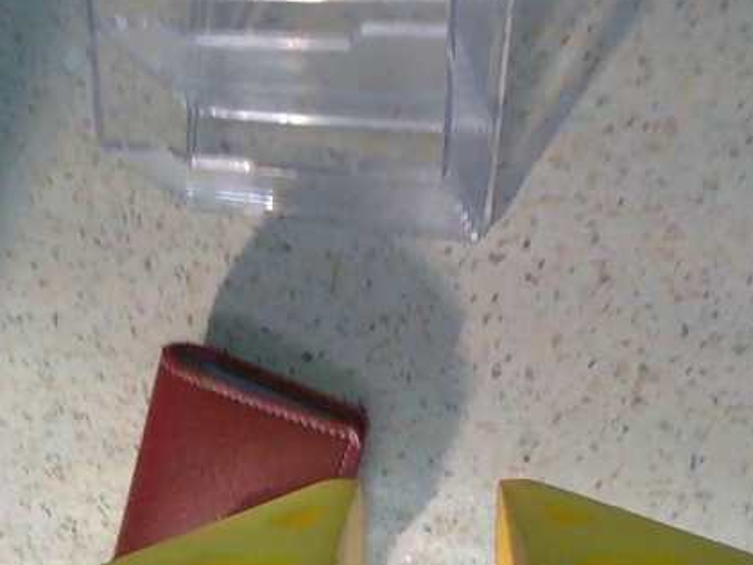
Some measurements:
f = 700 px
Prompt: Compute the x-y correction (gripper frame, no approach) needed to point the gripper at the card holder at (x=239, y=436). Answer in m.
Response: Aligning the claw with the card holder at (x=239, y=436) in the gripper's own frame takes 0.057 m left and 0.075 m down.

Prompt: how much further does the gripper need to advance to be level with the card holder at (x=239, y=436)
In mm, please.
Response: For the fingertips to be even with the card holder at (x=239, y=436), the arm must advance 102 mm.

